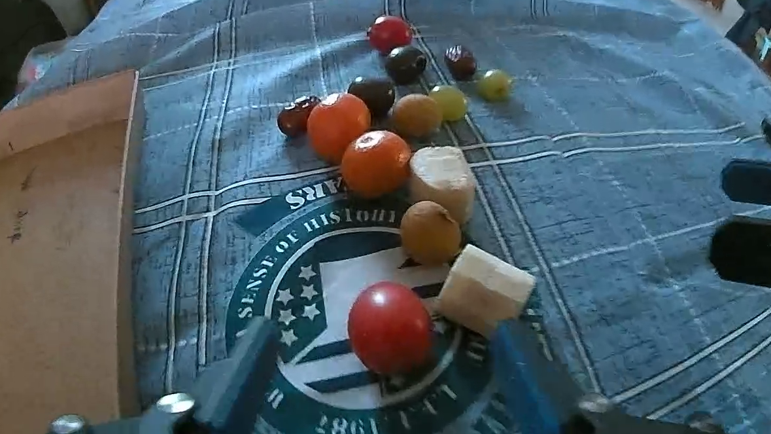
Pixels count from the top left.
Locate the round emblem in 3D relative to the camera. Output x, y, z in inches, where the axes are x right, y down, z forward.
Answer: (-1.0, 1.4, 6.6)
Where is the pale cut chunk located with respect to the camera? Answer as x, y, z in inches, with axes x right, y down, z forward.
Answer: (1.4, 1.0, 5.6)
